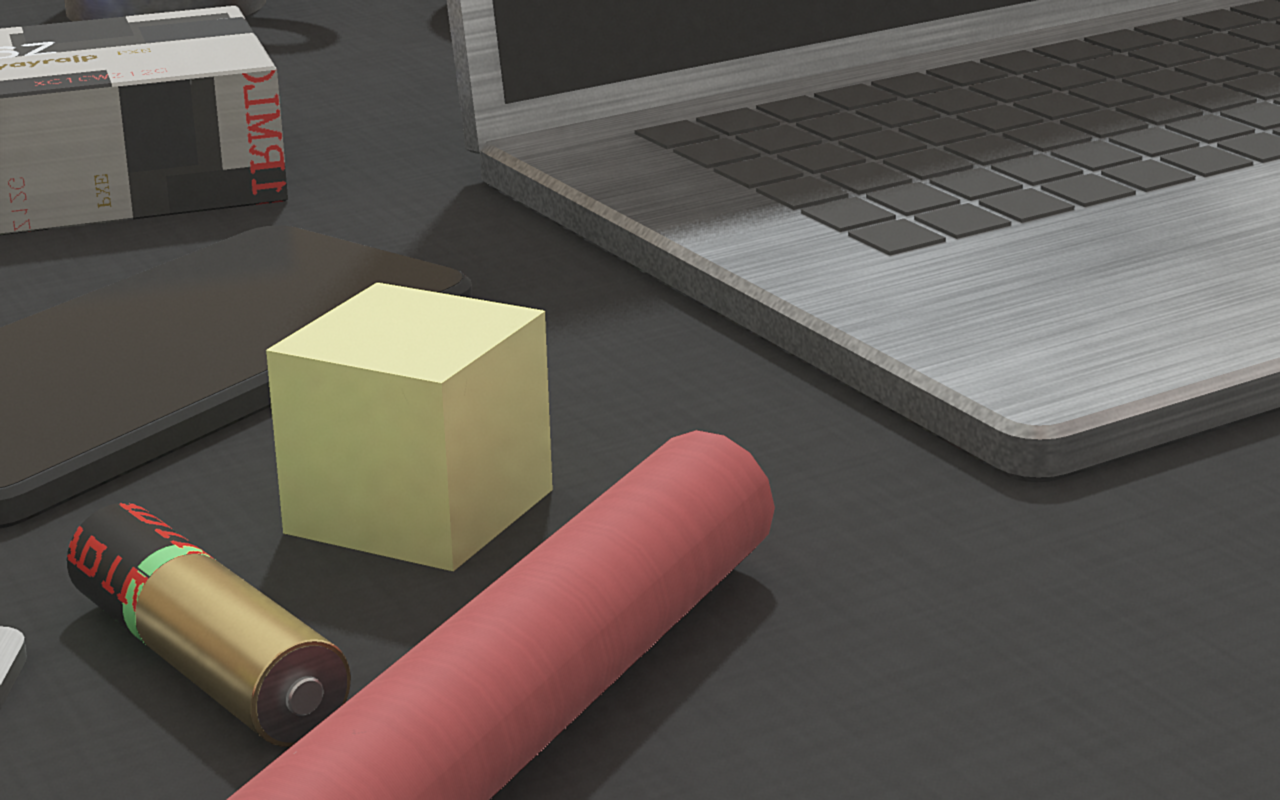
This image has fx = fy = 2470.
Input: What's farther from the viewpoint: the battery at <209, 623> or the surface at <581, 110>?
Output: the surface at <581, 110>
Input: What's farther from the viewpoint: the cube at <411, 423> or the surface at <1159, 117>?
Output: the surface at <1159, 117>
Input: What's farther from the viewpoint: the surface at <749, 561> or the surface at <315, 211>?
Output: the surface at <315, 211>
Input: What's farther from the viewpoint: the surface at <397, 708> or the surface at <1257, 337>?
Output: the surface at <1257, 337>
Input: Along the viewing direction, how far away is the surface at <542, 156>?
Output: around 62.8 cm
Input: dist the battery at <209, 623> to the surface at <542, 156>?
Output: around 25.5 cm
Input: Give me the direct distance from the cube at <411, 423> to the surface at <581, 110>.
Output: around 23.1 cm
